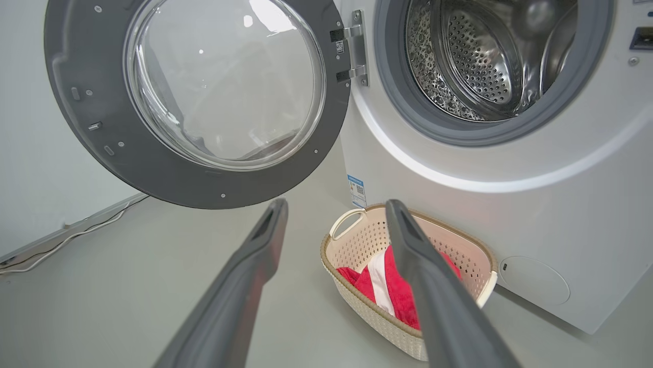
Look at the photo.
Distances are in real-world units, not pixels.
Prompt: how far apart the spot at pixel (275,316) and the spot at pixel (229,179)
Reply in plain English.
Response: It comes to 12.2 inches.

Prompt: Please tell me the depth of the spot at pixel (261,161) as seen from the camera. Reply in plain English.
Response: Maybe 16.0 inches.

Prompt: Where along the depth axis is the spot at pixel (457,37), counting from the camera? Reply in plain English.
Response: The spot at pixel (457,37) sits about 24.0 inches away.

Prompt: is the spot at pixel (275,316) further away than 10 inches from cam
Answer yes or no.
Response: Yes.

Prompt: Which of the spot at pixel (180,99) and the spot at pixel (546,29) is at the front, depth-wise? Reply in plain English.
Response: Should be the spot at pixel (180,99).

